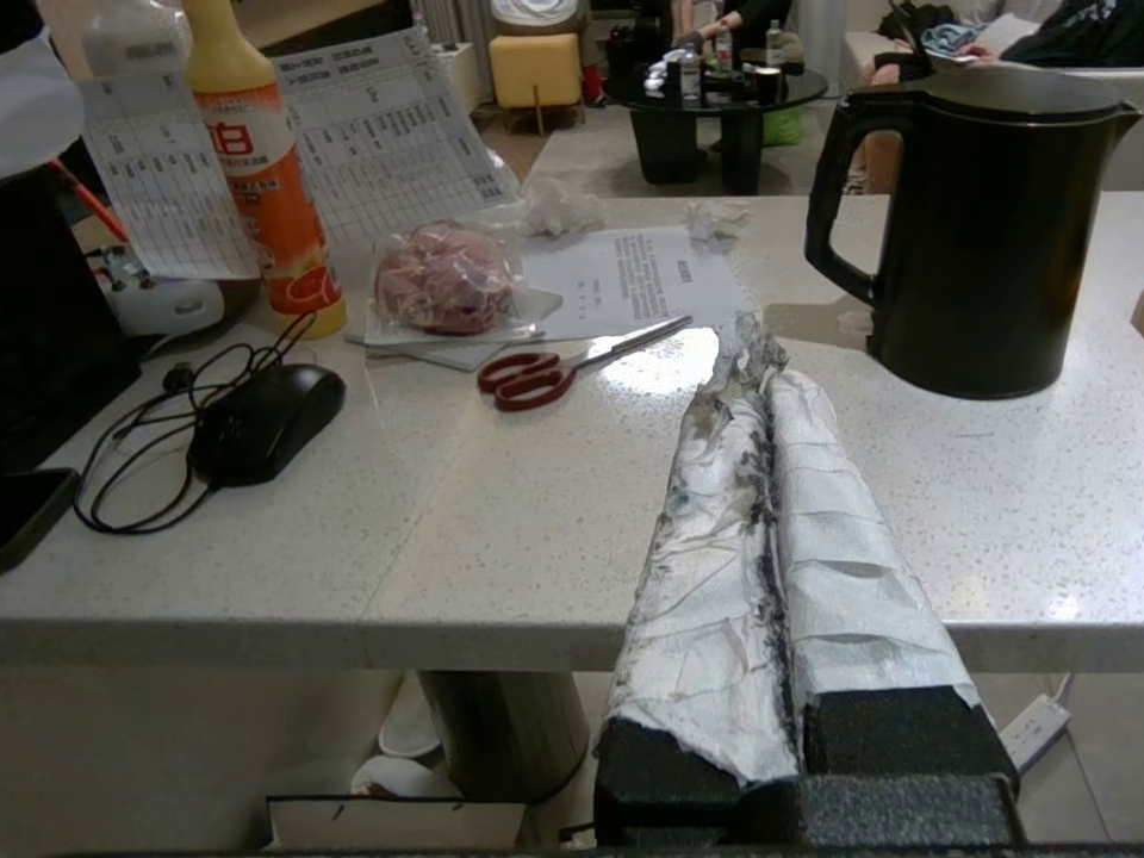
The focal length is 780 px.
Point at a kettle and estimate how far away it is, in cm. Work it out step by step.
Location: (977, 231)
Opposite edges: (903, 379), (999, 76)
Size in pixels = sqrt((999 - 903)**2 + (379 - 76)**2) = 318 px
Real size ~ 20.0 cm
Depth = focal length * real size / size in pixels = 780 * 20.0 / 318 = 49.1 cm
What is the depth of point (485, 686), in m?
1.035
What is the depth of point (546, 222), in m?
0.764
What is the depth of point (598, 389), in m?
0.553
